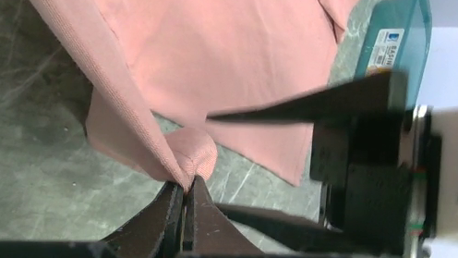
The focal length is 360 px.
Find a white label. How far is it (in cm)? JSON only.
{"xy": [388, 41], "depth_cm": 70.4}
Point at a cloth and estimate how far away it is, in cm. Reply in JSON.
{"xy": [189, 16], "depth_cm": 34.0}
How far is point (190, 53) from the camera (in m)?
0.349
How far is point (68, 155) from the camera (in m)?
0.272
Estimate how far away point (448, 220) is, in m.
0.159
